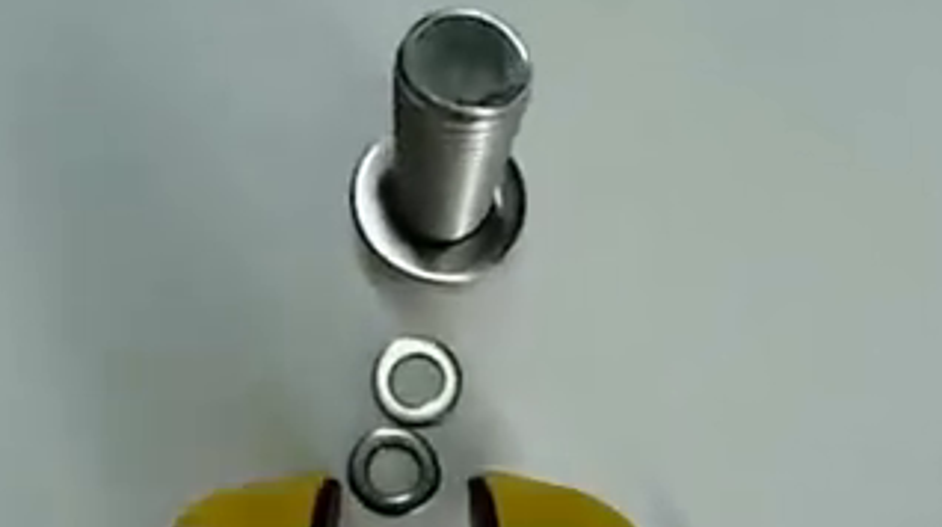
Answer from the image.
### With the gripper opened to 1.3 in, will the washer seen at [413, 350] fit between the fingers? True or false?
true

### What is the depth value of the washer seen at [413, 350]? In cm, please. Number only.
13

